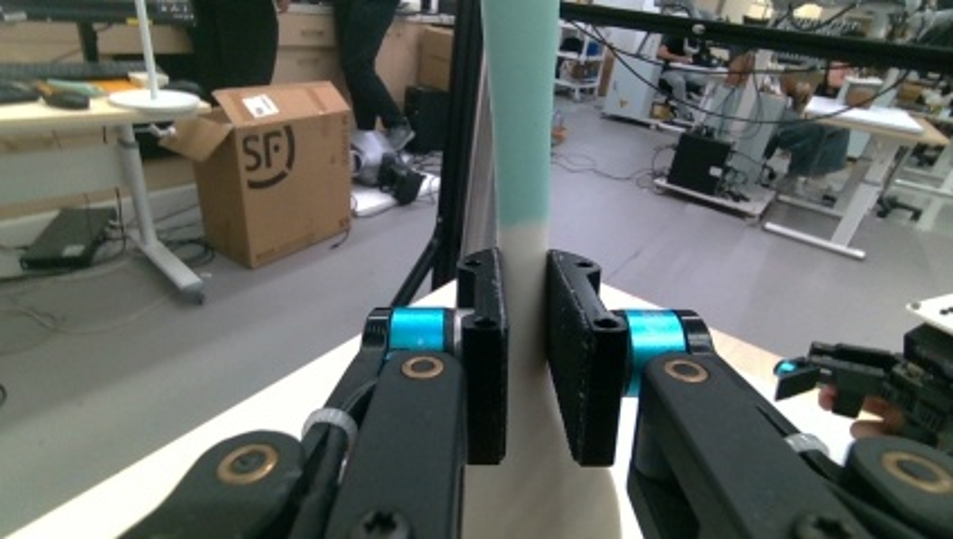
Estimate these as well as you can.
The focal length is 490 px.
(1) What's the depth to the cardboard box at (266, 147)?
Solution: 1.68 m
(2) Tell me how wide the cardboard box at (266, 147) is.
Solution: 0.62 m
